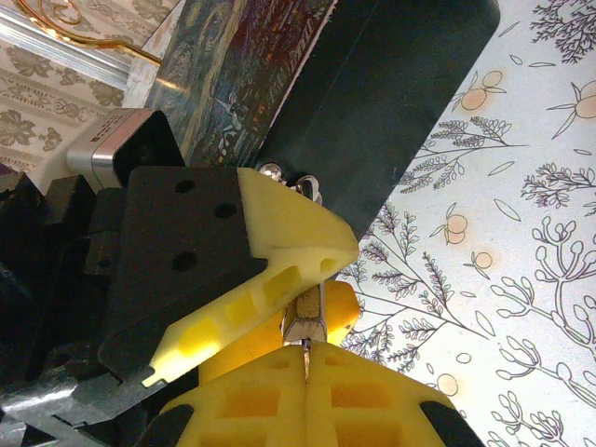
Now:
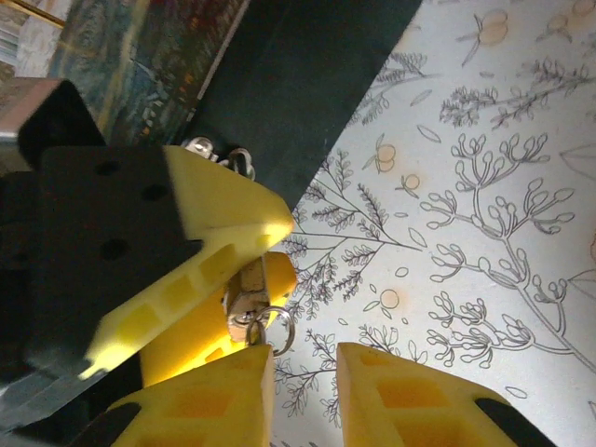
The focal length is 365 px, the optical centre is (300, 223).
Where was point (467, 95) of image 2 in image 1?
[557, 173]
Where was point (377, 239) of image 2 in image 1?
[439, 316]
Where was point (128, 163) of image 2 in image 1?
moved
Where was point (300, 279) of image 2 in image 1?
[354, 340]
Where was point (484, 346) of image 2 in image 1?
out of view
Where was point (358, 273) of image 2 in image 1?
[416, 348]
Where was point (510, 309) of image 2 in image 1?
[593, 433]
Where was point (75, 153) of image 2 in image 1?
moved
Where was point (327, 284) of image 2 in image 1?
[381, 352]
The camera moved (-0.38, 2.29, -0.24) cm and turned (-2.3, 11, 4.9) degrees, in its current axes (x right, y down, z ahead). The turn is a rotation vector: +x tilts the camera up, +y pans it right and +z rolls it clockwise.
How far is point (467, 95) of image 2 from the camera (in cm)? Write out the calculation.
Match in image 1: (557, 173)
Lens distortion: small
With the camera's turn undone = (557, 173) rotated by (2.3, -11, -4.9) degrees = (460, 147)
Shift in y = 147 − 95 = 52 px
Pixels from centre = 147 − 223 = -76 px
Depth = (focal length × move down − pixels from centre × move ahead) ÷ shift = (365 × 2.29 − (-76) × (-0.24)) ÷ 52 = (835.85 − 18.24) ÷ 52 = 817.61 ÷ 52 = 15.7 cm
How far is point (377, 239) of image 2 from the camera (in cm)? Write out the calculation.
Match in image 1: (439, 316)
Lens distortion: small
With the camera's turn undone = (439, 316) rotated by (2.3, -11, -4.9) degrees = (369, 288)
Shift in y = 288 − 239 = 49 px
Pixels from centre = 288 − 223 = 65 px
Depth = (focal length × move down − pixels from centre × move ahead) ÷ shift = (365 × 2.29 − 65 × (-0.24)) ÷ 49 = (835.85 − (-15.6)) ÷ 49 = 851.45 ÷ 49 = 17.4 cm
